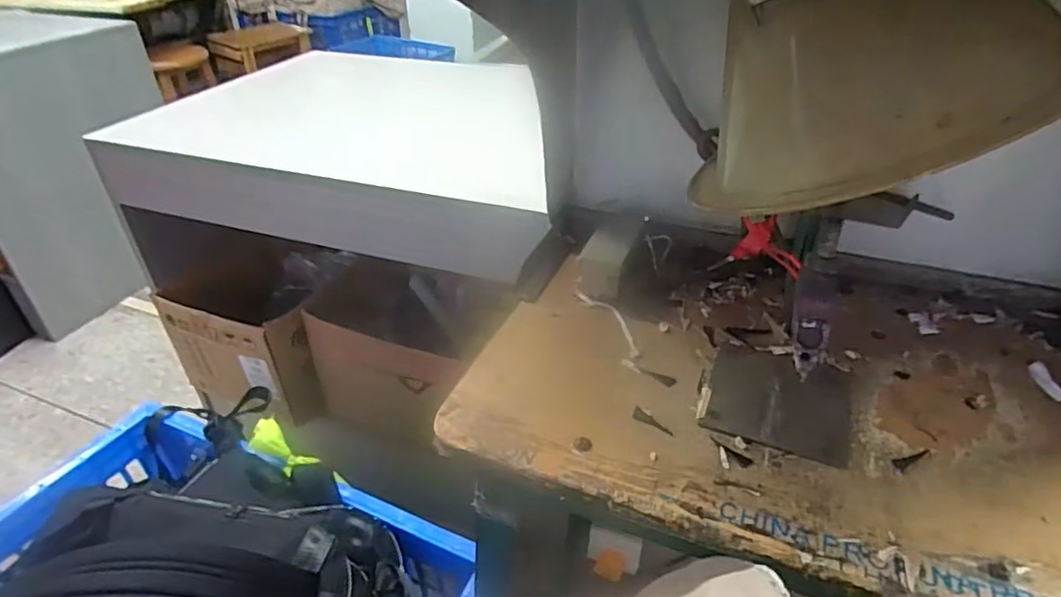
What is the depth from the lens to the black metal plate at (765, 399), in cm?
47.6
